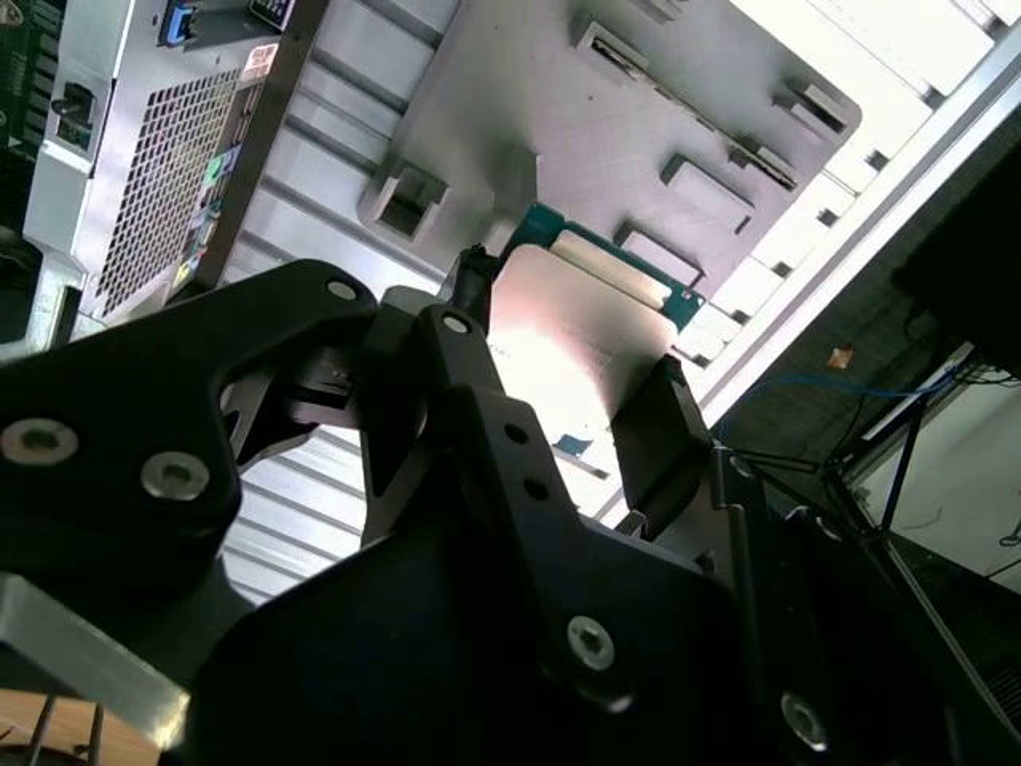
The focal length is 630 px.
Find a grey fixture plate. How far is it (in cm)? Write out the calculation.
Position in the image: (516, 118)
Endpoints: (404, 117), (828, 158)
Apparent size = sqrt((828 - 404)^2 + (158 - 117)^2) = 426 px
Real size ≈ 24.0 cm
Distance from the camera = focal length * real size / apparent size = 630 * 24.0 / 426 = 35.5 cm
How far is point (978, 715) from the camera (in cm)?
8.5
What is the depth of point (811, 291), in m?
0.407
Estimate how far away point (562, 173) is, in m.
0.363
